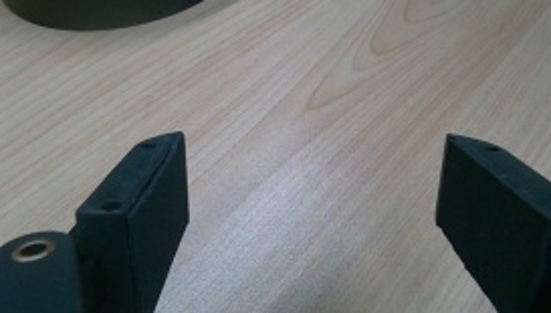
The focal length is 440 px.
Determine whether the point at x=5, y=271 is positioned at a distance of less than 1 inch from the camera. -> No.
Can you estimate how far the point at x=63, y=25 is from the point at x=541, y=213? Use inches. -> ~8.8 inches.
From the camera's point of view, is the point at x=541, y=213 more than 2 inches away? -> Yes.
